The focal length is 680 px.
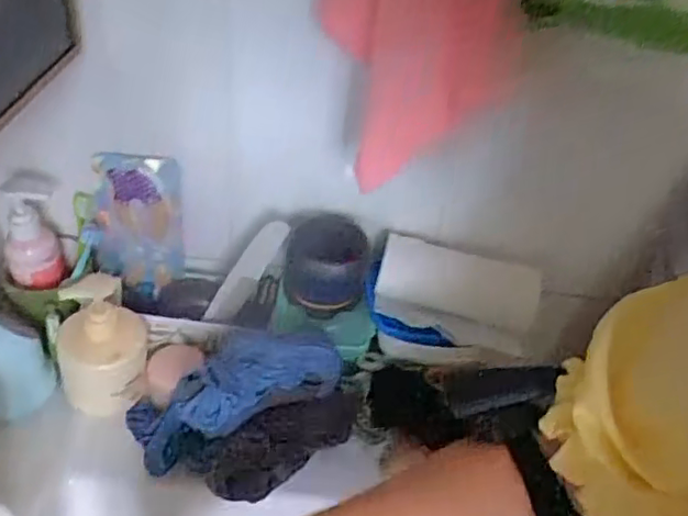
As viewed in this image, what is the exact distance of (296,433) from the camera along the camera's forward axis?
58.9 centimetres

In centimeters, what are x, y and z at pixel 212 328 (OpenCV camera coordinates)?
(-12.4, 6.7, 63.7)

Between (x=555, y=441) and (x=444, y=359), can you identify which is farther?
(x=444, y=359)

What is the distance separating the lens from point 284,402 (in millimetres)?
568

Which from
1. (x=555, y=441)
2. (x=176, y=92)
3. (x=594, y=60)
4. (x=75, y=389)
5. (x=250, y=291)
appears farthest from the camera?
(x=176, y=92)

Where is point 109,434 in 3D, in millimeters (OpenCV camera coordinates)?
(-213, 160, 607)

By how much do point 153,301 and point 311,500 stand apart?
0.25 meters

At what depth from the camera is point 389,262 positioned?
0.61m

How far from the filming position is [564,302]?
24.76 inches

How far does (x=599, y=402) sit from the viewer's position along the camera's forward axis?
0.36 metres

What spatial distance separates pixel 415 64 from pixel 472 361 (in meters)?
0.26

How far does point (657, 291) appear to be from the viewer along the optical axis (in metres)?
0.38

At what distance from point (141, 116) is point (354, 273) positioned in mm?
309

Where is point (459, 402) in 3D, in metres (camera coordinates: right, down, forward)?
(0.104, 0.130, 0.609)

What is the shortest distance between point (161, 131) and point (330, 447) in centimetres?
39.8

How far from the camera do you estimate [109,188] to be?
0.62 m

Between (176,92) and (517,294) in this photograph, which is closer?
(517,294)

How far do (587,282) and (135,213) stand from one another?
42.8 centimetres

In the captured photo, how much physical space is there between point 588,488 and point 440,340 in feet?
0.78

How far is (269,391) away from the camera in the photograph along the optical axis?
54.9 cm

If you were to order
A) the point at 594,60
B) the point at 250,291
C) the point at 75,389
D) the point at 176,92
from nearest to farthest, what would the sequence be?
1. the point at 594,60
2. the point at 75,389
3. the point at 250,291
4. the point at 176,92

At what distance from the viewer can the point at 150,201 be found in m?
0.64

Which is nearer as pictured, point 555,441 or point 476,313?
point 555,441
